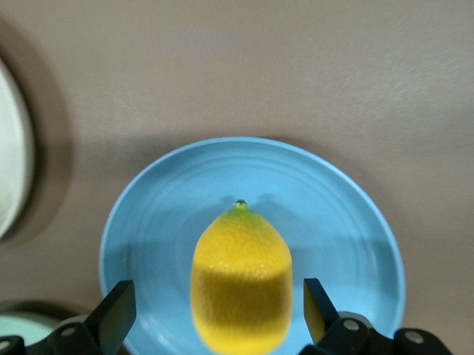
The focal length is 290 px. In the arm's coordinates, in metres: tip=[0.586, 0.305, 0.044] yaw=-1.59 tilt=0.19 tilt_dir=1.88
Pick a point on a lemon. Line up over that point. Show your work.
Lemon: pixel (241, 273)
Where the gripper would land: (219, 282)
Offset right in the picture ≈ 0.015 m
Offset up in the picture ≈ 0.014 m
Picture right, in the arm's axes = (cos(yaw), sin(yaw)) = (cos(-1.59), sin(-1.59)) = (-0.019, -1.000)
Picture up, in the arm's axes = (-sin(yaw), cos(yaw)) = (1.000, -0.019)
Move = offset right × picture right + offset up × picture up = 0.015 × (-0.019, -1.000) + 0.014 × (1.000, -0.019) = (0.014, -0.015) m
Target = tip + move = (0.586, 0.305) + (0.014, -0.015) = (0.600, 0.290) m
Length of the move = √(0.014² + (-0.015)²) = 0.021 m
Already lined up (within 0.02 m)? 0.021 ≥ 0.02, so no
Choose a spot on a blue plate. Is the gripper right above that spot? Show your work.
Blue plate: pixel (338, 236)
Where the gripper would land: (219, 282)
Offset right in the picture ≈ 0.070 m
Offset up in the picture ≈ 0.017 m
Picture right, in the arm's axes = (cos(yaw), sin(yaw)) = (cos(-1.59), sin(-1.59)) = (-0.019, -1.000)
Picture up, in the arm's axes = (-sin(yaw), cos(yaw)) = (1.000, -0.019)
Move = offset right × picture right + offset up × picture up = 0.070 × (-0.019, -1.000) + 0.017 × (1.000, -0.019) = (0.016, -0.070) m
Target = tip + move = (0.586, 0.305) + (0.016, -0.070) = (0.602, 0.235) m
Length of the move = √(0.016² + (-0.070)²) = 0.072 m
Lined up (within 0.02 m)? 0.072 ≥ 0.02, so no
